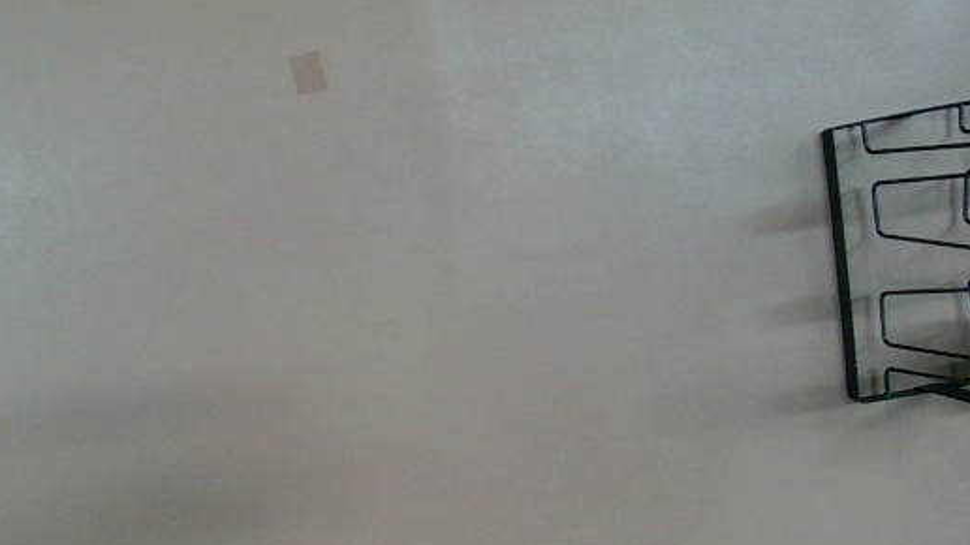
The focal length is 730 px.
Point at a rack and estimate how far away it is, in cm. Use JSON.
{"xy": [901, 168], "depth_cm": 58.1}
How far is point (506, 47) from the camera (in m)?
0.570
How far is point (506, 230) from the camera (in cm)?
58.7
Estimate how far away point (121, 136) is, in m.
0.578
